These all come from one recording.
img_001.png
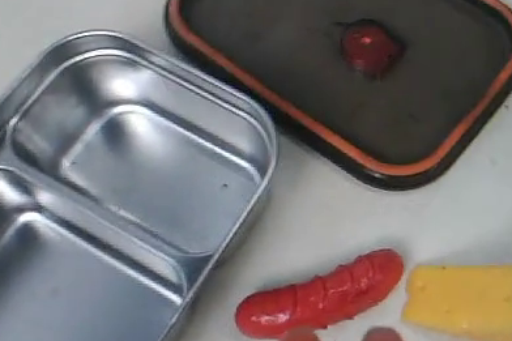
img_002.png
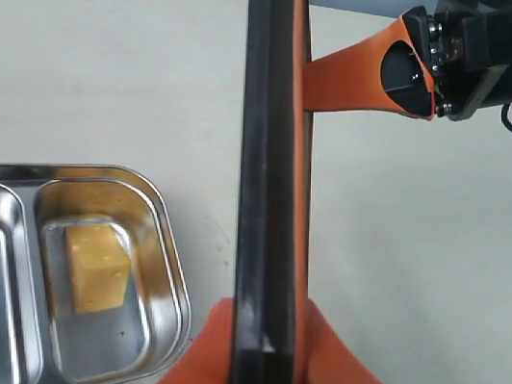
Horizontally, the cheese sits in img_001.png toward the right.
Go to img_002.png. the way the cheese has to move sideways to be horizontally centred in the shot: right.
